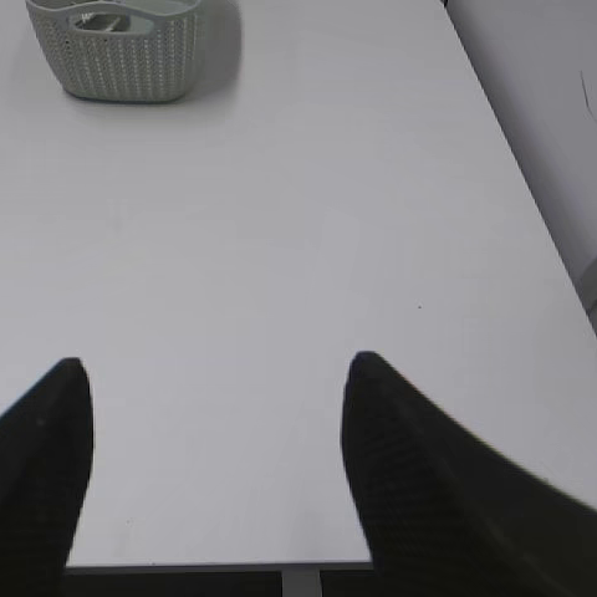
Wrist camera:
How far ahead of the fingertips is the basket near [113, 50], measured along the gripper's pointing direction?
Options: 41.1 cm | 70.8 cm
41.1 cm

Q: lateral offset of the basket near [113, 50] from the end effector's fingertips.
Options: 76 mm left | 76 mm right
76 mm left

